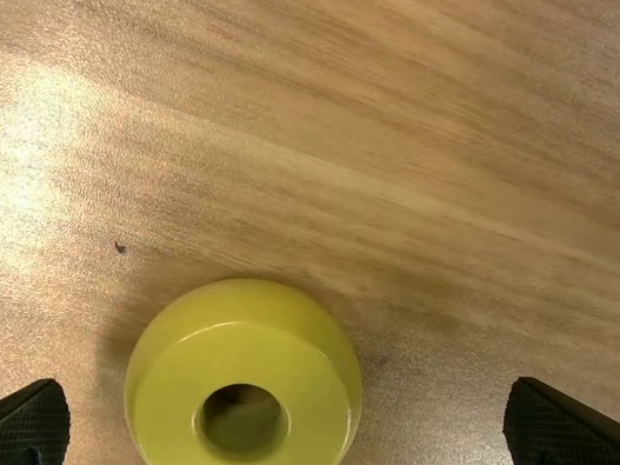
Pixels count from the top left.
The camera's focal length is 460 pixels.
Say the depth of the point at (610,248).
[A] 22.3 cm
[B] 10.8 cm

[B] 10.8 cm

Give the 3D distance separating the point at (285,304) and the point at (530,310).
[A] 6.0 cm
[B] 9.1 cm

[A] 6.0 cm

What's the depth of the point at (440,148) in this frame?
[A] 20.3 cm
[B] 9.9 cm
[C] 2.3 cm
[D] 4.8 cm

[B] 9.9 cm

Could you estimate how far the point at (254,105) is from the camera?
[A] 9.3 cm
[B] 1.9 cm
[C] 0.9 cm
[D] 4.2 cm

[A] 9.3 cm

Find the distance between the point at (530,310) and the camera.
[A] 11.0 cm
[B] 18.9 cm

[A] 11.0 cm

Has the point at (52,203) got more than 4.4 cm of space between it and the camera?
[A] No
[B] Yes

[B] Yes

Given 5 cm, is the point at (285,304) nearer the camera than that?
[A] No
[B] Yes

[A] No

